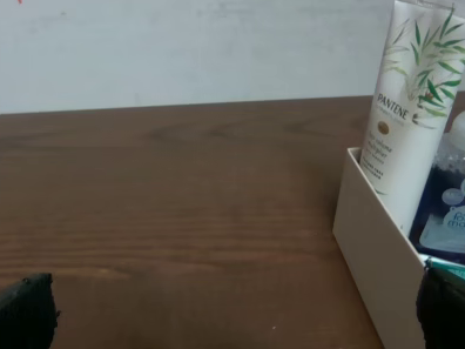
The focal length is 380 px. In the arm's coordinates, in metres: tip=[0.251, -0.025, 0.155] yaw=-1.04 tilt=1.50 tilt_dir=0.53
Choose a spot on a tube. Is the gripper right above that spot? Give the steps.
Tube: at (433, 28)
Going straight down, the gripper lands: below the picture
Error right in the picture: about 0.120 m
Error up in the picture: about 0.165 m
Picture right, in the arm's axes = (cos(yaw), sin(yaw)) = (cos(-1.04), sin(-1.04)) = (0.506, -0.862)
Picture up, in the arm's axes = (-sin(yaw), cos(yaw)) = (0.862, 0.506)
Move = error right * picture right + error up * picture up = 0.120 * (0.506, -0.862) + 0.165 * (0.862, 0.506) = (0.203, -0.020) m
Target = tip + move = (0.251, -0.025) + (0.203, -0.020) = (0.454, -0.045) m
Length of the move = sqrt(0.203^2 + (-0.020)^2) = 0.204 m
Lined up (within 0.02 m)? 0.204 >= 0.02, so no
